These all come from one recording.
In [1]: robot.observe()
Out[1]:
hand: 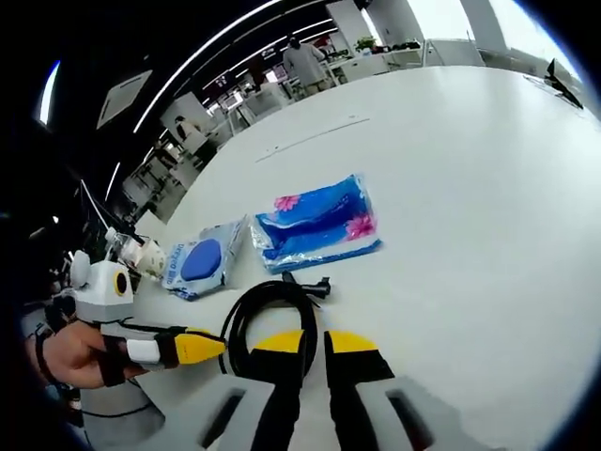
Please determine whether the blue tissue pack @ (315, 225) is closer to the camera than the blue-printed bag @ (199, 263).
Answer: yes
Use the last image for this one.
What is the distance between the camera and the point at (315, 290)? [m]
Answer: 0.160 m
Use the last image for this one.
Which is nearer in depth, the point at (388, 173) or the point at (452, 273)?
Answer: the point at (452, 273)
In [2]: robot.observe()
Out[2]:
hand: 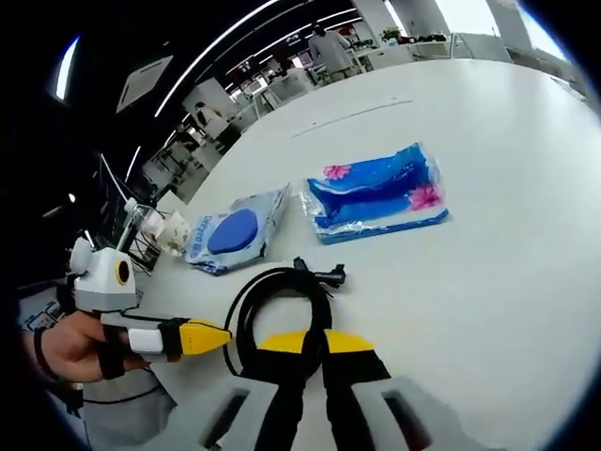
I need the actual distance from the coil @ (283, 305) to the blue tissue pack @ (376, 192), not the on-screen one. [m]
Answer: 0.138 m
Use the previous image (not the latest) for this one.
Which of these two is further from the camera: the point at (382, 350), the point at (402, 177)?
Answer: the point at (402, 177)
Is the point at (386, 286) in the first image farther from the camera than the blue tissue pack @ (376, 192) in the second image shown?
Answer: no
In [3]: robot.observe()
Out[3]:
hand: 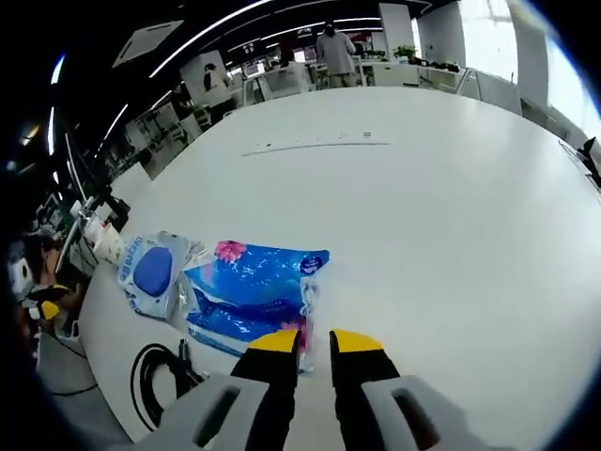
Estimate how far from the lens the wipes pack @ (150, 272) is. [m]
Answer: 0.207 m
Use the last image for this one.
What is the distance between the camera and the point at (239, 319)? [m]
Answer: 0.149 m
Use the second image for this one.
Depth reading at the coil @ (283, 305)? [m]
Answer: 0.173 m
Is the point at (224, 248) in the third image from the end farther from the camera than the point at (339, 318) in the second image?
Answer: yes
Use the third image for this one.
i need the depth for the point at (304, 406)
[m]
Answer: 0.102 m
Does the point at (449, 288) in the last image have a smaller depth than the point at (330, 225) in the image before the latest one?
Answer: yes
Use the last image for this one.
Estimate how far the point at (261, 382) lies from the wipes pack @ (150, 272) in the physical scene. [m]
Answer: 0.255 m
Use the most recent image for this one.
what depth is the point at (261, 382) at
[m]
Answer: 0.055 m
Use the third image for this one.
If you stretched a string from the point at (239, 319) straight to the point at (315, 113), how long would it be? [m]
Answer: 0.505 m
